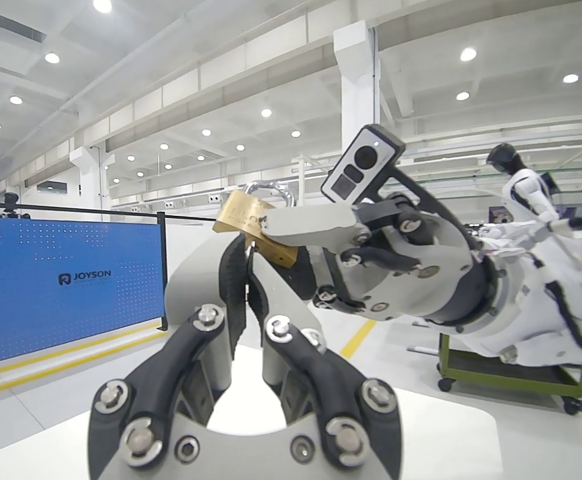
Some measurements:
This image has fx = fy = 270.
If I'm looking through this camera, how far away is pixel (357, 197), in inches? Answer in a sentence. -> Along the camera's viewing axis, pixel (357, 197) is 9.5 in out.
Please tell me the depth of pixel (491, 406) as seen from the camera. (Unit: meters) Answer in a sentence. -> From the lens, pixel (491, 406) is about 1.562 m away.
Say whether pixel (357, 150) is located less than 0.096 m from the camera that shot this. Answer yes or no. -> No.
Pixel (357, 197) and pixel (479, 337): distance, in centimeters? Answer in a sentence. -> From pixel (357, 197) to pixel (479, 337) it is 14.5 cm.
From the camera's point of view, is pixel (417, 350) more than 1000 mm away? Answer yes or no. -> Yes.
